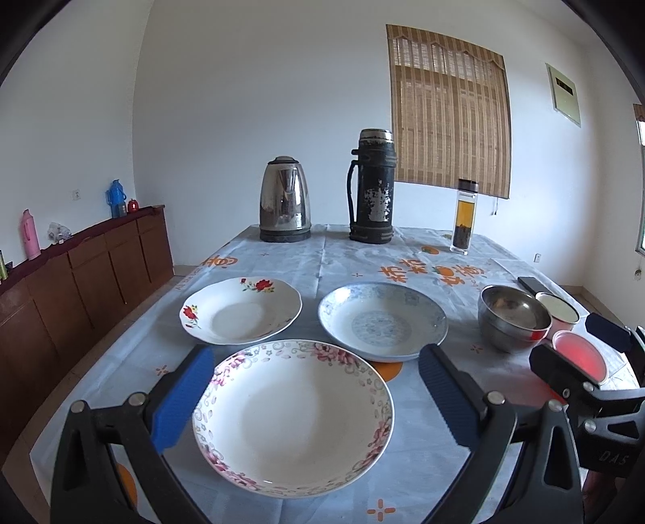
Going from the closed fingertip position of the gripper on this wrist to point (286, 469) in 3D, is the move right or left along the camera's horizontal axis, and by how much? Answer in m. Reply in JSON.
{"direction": "left", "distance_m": 0.023}

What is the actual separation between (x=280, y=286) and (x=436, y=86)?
2172 mm

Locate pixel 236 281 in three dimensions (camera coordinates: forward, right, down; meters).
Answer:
(0.406, -0.135, 0.010)

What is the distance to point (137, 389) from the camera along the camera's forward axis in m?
0.208

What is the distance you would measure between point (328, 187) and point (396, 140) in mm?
688

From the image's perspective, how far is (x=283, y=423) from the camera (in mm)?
194

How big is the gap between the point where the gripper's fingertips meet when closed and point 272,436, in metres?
0.123

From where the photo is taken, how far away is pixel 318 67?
4.731 feet

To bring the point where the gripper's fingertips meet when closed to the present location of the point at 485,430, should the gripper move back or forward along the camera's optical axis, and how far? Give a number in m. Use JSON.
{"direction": "back", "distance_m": 0.081}

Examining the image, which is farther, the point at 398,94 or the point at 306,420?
the point at 398,94

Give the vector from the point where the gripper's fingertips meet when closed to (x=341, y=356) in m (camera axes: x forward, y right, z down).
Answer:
(0.118, 0.028, 0.051)

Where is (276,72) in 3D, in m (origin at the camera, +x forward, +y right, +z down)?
(1.483, -0.315, -1.651)

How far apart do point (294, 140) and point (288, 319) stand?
1.815 metres

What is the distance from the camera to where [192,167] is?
6.231 feet

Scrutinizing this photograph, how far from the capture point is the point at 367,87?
58.31 inches

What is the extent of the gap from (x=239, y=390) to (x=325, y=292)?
24.5cm

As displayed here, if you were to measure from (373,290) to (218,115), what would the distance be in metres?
2.120

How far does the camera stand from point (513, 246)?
1.821 meters

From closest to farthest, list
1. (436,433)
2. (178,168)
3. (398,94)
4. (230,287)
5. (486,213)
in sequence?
(436,433), (230,287), (398,94), (486,213), (178,168)

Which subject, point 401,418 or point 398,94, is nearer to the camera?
point 401,418

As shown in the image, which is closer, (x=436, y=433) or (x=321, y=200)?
(x=436, y=433)

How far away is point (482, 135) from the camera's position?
4.918ft

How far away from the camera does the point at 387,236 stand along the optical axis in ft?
2.263

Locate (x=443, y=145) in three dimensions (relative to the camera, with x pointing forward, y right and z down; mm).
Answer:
(1623, 1058, -1074)

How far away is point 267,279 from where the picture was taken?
0.409m

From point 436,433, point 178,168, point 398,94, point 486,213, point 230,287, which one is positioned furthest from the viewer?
point 178,168

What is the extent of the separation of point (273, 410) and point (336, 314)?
171 millimetres
